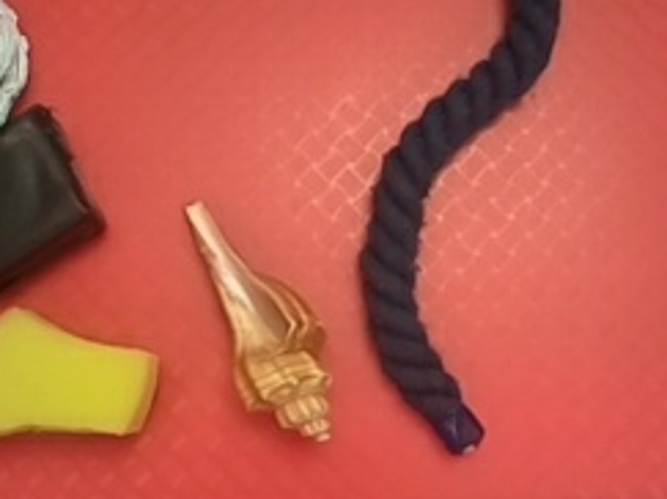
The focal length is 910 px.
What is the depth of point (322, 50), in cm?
30.1
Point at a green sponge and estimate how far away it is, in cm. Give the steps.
Location: (50, 382)
Endpoints: (56, 324), (56, 434)
Size in pixels = 434 - 324 = 110 px
Real size ~ 3.2 cm
Distance = focal length * real size / size in pixels = 910 * 3.2 / 110 = 26.5 cm
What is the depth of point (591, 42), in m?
0.301
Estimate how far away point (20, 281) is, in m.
0.292
